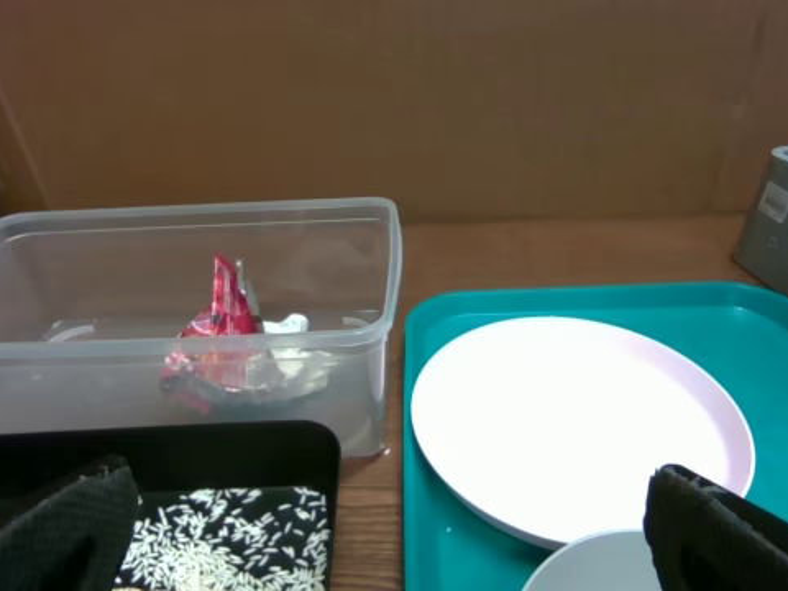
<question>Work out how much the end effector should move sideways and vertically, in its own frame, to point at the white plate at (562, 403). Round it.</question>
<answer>11 cm right / 14 cm down.</answer>
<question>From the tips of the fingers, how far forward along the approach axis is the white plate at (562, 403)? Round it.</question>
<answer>20 cm.</answer>
